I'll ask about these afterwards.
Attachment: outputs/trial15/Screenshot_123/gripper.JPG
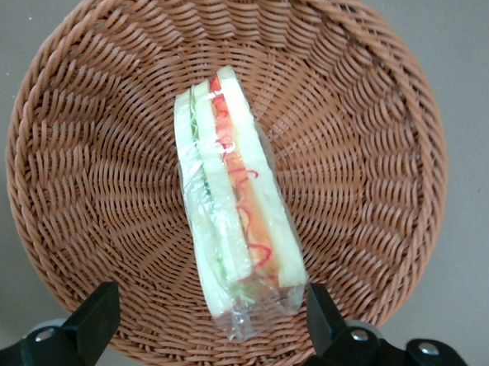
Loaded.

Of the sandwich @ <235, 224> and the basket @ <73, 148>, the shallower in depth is the sandwich.
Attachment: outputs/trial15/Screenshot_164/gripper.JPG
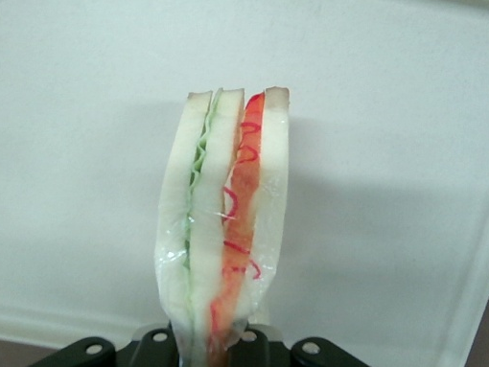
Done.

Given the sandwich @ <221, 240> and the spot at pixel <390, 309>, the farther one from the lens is the spot at pixel <390, 309>.
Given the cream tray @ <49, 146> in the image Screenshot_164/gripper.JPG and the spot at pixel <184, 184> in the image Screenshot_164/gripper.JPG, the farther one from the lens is the cream tray @ <49, 146> in the image Screenshot_164/gripper.JPG.
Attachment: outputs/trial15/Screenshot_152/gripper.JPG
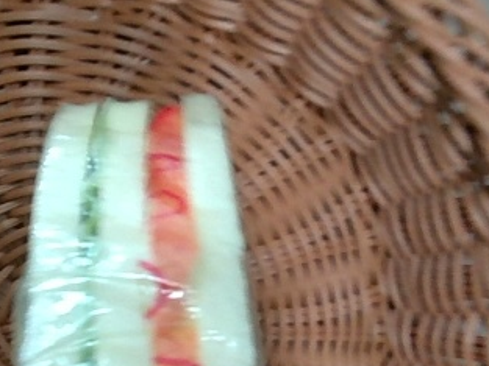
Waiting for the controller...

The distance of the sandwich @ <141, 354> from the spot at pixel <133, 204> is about 3.5 cm.
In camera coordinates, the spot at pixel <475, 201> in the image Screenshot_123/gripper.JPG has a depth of 26.5 cm.
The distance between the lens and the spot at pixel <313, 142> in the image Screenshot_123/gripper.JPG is 24.2 cm.
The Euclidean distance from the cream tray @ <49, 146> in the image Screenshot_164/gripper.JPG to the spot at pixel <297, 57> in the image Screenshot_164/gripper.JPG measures 16.4 cm.
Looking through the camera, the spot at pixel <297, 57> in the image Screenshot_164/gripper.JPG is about 22.1 cm away.
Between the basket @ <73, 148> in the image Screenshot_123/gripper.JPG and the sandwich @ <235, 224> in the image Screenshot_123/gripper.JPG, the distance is 15.8 cm.
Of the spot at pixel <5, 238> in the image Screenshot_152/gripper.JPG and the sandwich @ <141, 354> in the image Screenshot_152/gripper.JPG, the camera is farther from the spot at pixel <5, 238> in the image Screenshot_152/gripper.JPG.
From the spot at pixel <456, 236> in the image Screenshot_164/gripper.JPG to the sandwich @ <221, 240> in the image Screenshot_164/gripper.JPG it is 19.2 cm.
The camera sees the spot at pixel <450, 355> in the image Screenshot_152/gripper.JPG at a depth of 18.7 cm.
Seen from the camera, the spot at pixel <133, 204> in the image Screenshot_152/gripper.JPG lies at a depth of 13.9 cm.
